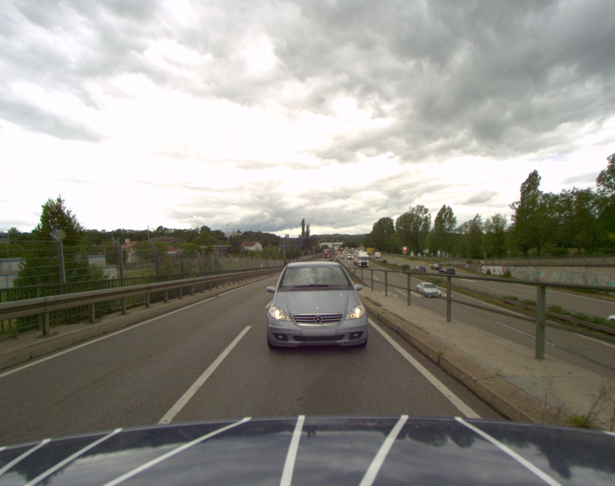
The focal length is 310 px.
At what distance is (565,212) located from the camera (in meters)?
48.1

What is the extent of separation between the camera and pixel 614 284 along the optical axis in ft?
114

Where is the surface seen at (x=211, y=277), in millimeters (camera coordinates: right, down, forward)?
(-6027, 2194, 18678)

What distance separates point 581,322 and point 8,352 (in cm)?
3031

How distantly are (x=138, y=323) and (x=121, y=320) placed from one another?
583 millimetres

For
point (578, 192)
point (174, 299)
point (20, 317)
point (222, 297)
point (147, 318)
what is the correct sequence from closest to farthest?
1. point (20, 317)
2. point (147, 318)
3. point (174, 299)
4. point (222, 297)
5. point (578, 192)

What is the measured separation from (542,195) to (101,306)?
233 ft

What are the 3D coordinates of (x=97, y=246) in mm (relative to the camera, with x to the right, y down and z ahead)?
(-6404, 119, 9123)

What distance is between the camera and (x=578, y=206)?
47.7 metres

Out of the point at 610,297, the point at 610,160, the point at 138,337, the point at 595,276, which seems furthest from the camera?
the point at 610,160

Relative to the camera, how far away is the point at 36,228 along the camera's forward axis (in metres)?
10.5

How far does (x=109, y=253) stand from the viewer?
9585 millimetres

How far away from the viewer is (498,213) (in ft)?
263

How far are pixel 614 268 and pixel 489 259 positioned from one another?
38.0m

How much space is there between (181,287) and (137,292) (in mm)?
3310

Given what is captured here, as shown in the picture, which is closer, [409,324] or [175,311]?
[409,324]

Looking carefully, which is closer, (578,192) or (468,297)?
(468,297)

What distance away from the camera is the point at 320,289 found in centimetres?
679

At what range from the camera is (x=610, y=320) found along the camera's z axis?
67.0 feet

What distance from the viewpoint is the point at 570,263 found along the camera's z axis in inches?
1601

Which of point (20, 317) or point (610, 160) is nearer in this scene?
point (20, 317)

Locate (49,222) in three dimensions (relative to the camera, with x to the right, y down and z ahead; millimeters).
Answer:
(-9232, -694, 10757)

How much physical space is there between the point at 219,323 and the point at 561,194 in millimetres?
61725
